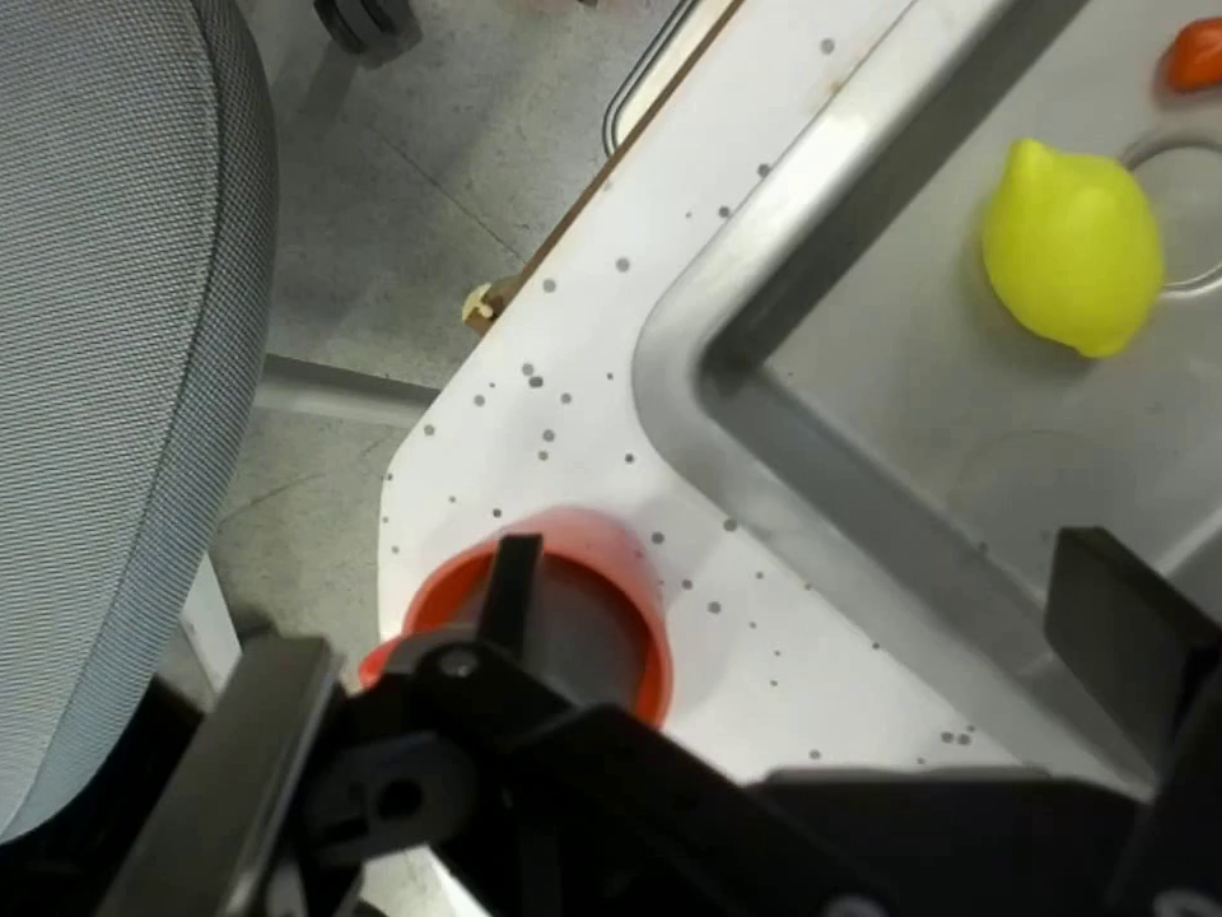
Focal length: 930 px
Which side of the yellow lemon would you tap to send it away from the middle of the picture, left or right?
Left
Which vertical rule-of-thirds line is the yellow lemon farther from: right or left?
Left
